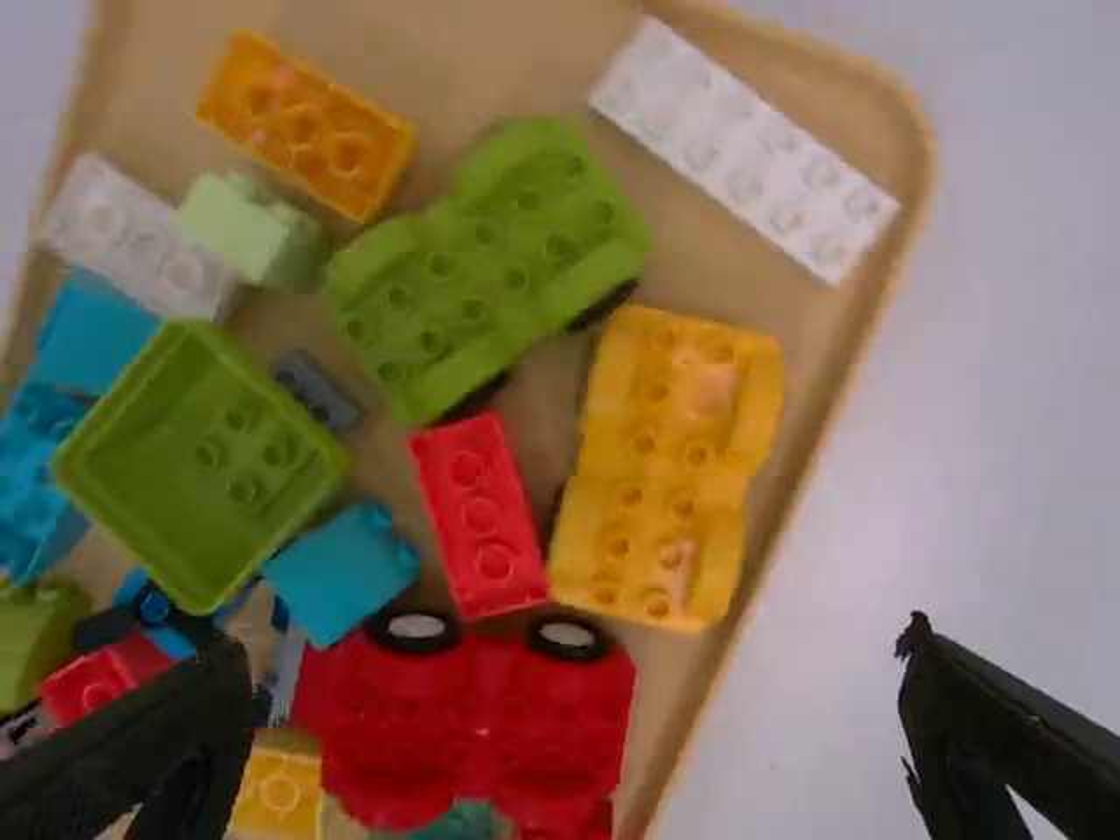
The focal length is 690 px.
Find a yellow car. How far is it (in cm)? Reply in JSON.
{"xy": [664, 466], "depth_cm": 20.7}
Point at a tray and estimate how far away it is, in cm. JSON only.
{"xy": [525, 55], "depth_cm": 21.9}
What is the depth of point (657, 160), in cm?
21.9
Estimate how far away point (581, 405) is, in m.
0.229
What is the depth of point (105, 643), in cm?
22.6
